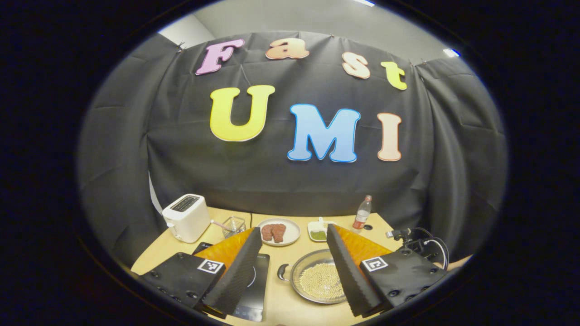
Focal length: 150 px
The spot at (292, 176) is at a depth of 76.2 cm.
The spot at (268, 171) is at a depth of 75.1 cm.
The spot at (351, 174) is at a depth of 76.5 cm.
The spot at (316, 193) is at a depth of 79.3 cm.
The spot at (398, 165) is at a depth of 75.7 cm.
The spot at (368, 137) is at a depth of 70.8 cm.
